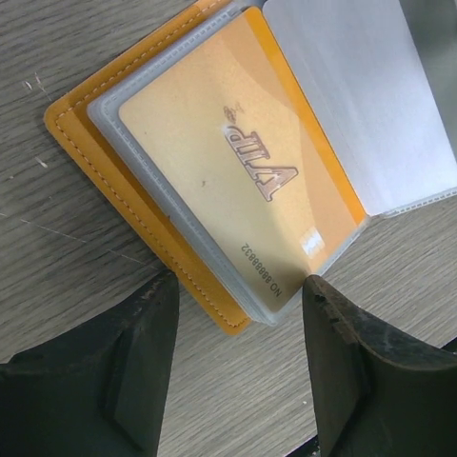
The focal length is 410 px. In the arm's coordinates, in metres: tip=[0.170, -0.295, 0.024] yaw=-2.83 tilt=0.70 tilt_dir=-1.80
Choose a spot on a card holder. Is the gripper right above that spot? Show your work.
Card holder: pixel (68, 121)
Spot straight below the gripper: (238, 280)
Error right in the image ≈ -0.051 m
Error up in the image ≈ 0.056 m
Image right, in the arm's axes = (cos(yaw), sin(yaw)) = (cos(-2.83), sin(-2.83)) = (-0.952, -0.307)
Image up, in the arm's axes = (-sin(yaw), cos(yaw)) = (0.307, -0.952)
Move = error right * image right + error up * image up = -0.051 * (-0.952, -0.307) + 0.056 * (0.307, -0.952) = (0.066, -0.038) m
Goal = tip + move = (0.170, -0.295) + (0.066, -0.038) = (0.236, -0.333) m
Distance to move = sqrt(0.066^2 + (-0.038)^2) = 0.076 m
Lined up (within 0.02 m)? 0.076 >= 0.02, so no
